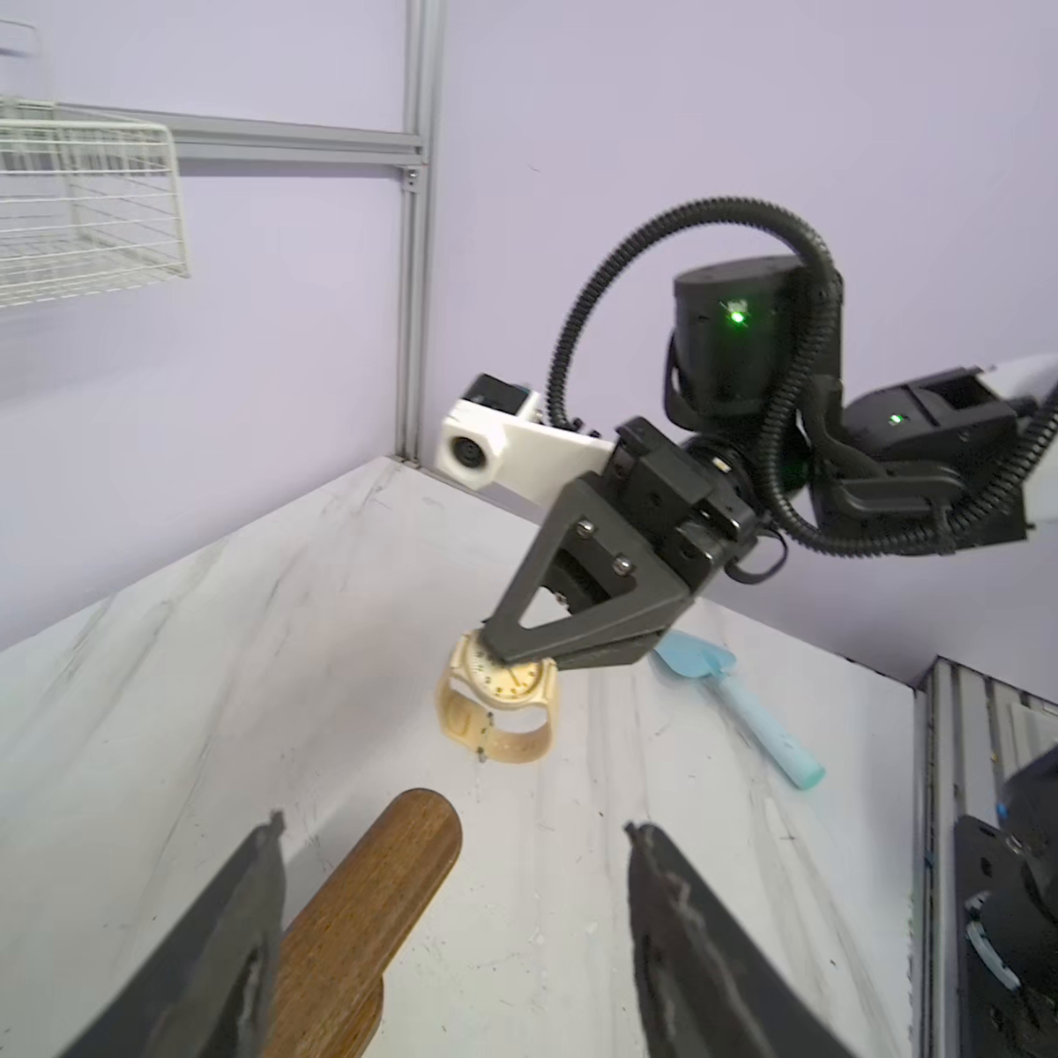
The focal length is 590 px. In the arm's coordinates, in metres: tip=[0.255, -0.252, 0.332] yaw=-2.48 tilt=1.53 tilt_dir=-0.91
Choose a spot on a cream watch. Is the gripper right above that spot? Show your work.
Cream watch: pixel (495, 699)
Going straight down, the gripper lands: below the image
Offset right in the image ≈ 0.018 m
Offset up in the image ≈ 0.103 m
Image right, in the arm's axes = (cos(yaw), sin(yaw)) = (cos(-2.48), sin(-2.48)) = (-0.789, -0.614)
Image up, in the arm's axes = (-sin(yaw), cos(yaw)) = (0.614, -0.789)
Move = offset right · image right + offset up · image up = 0.018 · (-0.789, -0.614) + 0.103 · (0.614, -0.789) = (0.049, -0.092) m
Goal = tip + move = (0.255, -0.252) + (0.049, -0.092) = (0.304, -0.344) m
Length of the move = √(0.049² + (-0.092)²) = 0.104 m
Lined up (within 0.02 m)? 0.104 ≥ 0.02, so no
